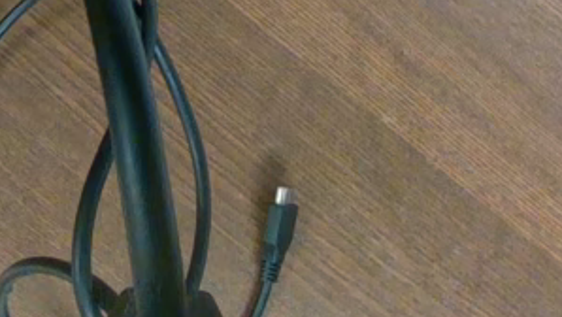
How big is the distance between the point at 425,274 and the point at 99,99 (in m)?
0.210

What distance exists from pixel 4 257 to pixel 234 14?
182 millimetres

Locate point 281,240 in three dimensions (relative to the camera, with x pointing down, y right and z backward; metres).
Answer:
(0.045, -0.001, -0.347)

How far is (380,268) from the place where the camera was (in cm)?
36.5

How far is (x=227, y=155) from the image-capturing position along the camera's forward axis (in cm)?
34.1

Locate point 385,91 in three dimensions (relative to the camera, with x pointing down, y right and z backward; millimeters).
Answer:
(-39, 59, -368)

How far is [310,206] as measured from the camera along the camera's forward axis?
35.4 centimetres

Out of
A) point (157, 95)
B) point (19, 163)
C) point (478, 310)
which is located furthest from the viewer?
point (478, 310)

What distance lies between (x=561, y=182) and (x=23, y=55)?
322 mm

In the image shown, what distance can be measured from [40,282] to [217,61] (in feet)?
0.501

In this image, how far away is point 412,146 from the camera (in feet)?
1.221

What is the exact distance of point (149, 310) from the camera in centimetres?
7.6

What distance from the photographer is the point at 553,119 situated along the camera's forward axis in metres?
0.398

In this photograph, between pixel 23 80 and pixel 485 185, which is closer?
pixel 23 80

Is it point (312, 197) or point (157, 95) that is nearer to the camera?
point (157, 95)

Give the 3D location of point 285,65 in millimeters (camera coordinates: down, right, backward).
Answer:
(-53, 2, -352)

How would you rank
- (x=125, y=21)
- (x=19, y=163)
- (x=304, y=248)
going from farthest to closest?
1. (x=304, y=248)
2. (x=19, y=163)
3. (x=125, y=21)

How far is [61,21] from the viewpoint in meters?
0.316

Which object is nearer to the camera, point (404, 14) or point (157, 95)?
point (157, 95)

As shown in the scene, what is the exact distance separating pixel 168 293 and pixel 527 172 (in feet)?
1.158

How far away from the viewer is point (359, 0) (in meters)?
0.365

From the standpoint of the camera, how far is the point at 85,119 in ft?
1.047

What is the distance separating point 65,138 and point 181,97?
0.067 meters
